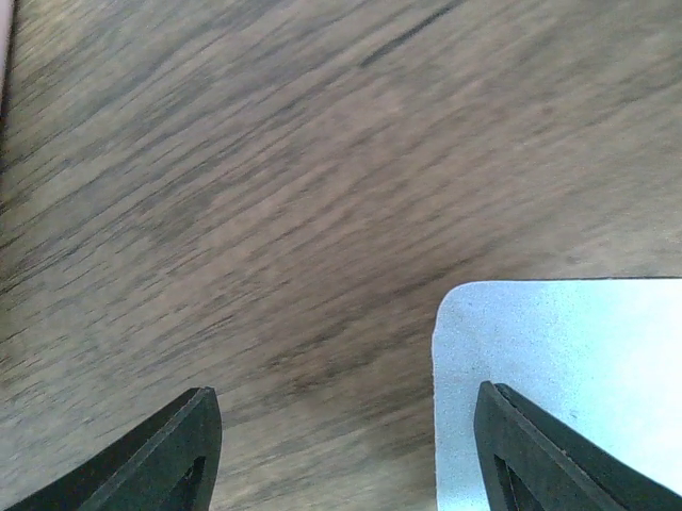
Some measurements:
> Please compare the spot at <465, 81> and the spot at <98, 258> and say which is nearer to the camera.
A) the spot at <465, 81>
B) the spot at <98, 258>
A
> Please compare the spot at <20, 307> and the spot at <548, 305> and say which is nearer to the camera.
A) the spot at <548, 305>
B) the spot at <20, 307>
A
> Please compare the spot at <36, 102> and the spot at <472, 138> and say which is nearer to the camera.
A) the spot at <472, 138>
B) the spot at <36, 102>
A
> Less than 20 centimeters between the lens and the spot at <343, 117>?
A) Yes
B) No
A
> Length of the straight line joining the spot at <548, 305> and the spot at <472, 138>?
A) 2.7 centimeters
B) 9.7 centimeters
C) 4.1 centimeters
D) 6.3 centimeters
C
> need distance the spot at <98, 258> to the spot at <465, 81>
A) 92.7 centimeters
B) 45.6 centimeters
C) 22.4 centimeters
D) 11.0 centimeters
D
